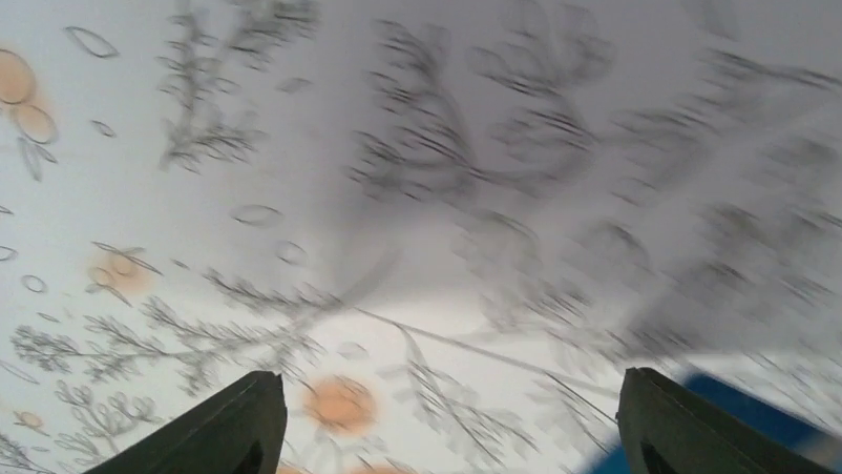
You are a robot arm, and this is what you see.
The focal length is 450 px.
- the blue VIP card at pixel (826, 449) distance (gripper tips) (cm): 9.0
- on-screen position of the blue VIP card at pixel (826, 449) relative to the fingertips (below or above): below
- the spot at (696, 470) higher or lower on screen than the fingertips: lower
